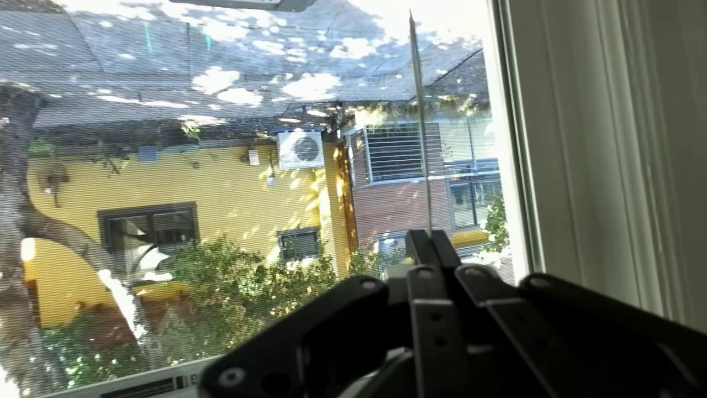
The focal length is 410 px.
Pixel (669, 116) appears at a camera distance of 31.9 centimeters.
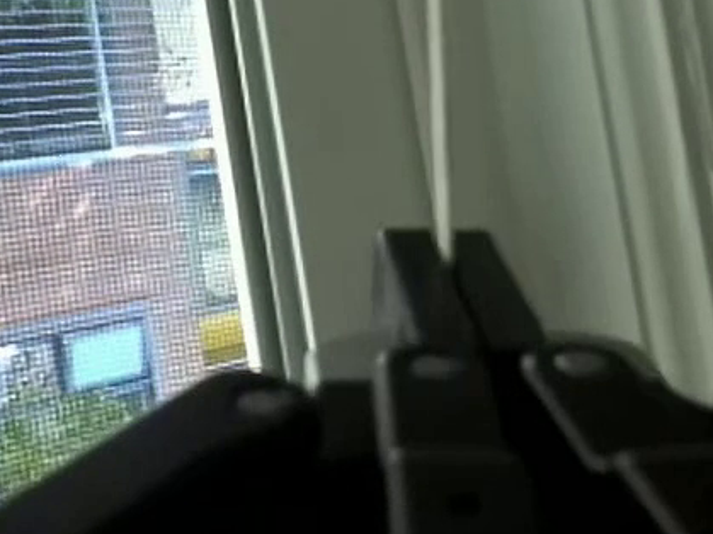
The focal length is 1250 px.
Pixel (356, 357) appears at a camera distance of 24.2 centimeters.
